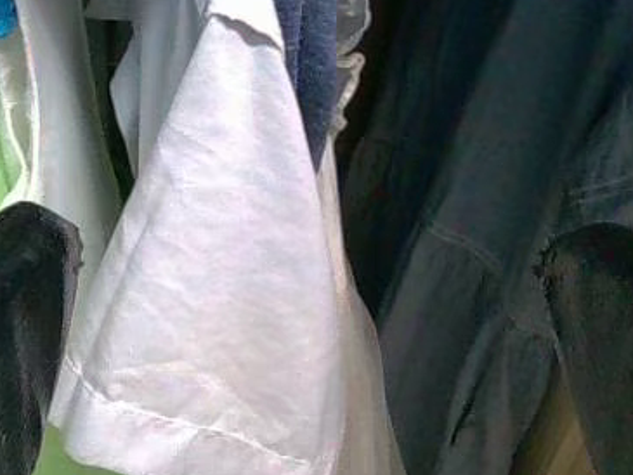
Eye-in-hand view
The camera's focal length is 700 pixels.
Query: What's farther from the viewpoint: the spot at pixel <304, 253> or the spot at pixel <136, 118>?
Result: the spot at pixel <136, 118>
